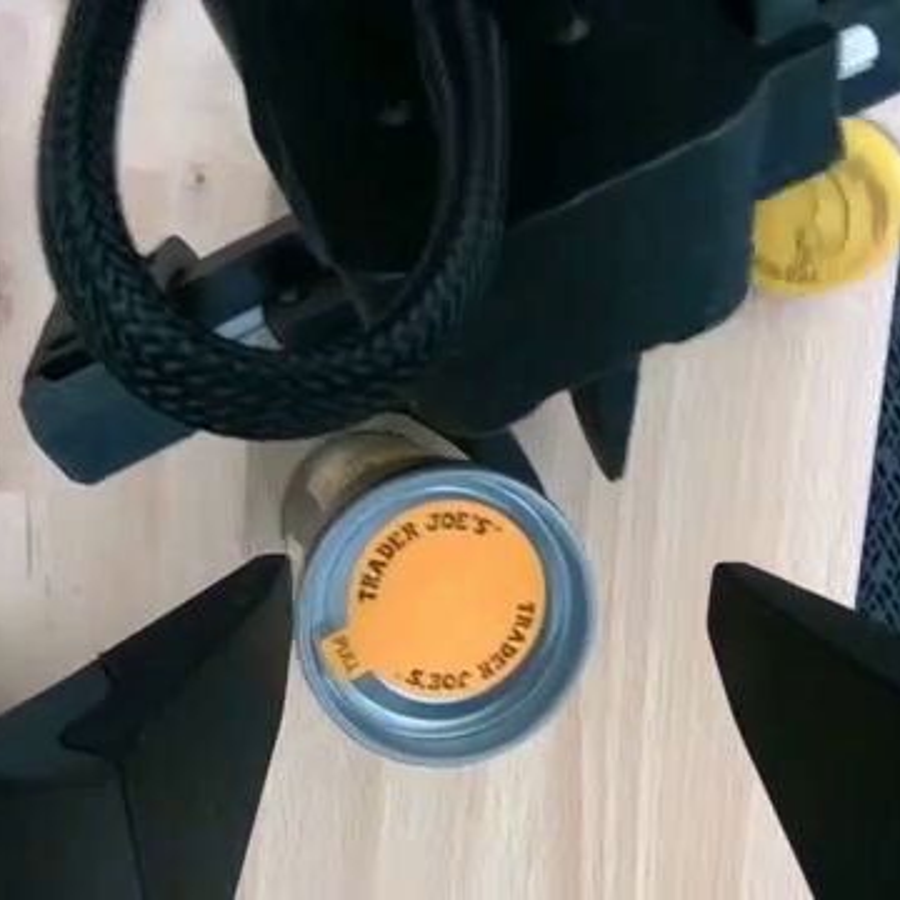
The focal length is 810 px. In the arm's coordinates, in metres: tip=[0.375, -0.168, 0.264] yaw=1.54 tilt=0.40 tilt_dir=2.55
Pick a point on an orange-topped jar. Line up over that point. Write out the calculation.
Orange-topped jar: at (443, 623)
Where the gripper would land: (471, 569)
Error right in the image ≈ -0.005 m
Error up in the image ≈ -0.009 m
Image right, in the arm's axes = (cos(yaw), sin(yaw)) = (cos(1.54), sin(1.54)) = (0.031, 1.000)
Image up, in the arm's axes = (-sin(yaw), cos(yaw)) = (-1.000, 0.031)
Move = error right × image right + error up × image up = -0.005 × (0.031, 1.000) + (-0.009) × (-1.000, 0.031) = (0.009, -0.005) m
Goal = tip + move = (0.375, -0.168) + (0.009, -0.005) = (0.384, -0.173) m
Length of the move = √(0.009² + (-0.005)²) = 0.010 m
Lined up before the move (within 0.02 m)? 0.010 < 0.02, so yes
